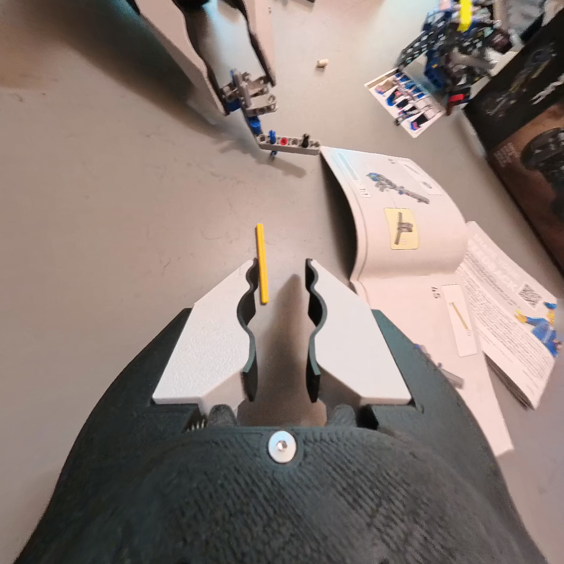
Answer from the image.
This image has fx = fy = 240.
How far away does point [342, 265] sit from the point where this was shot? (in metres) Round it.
0.18 metres
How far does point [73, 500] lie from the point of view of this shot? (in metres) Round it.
0.05 metres
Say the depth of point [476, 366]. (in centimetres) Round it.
18 centimetres
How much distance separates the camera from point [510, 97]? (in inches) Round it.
10 inches
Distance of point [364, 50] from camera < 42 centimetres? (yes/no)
yes
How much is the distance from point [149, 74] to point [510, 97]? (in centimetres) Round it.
35 centimetres
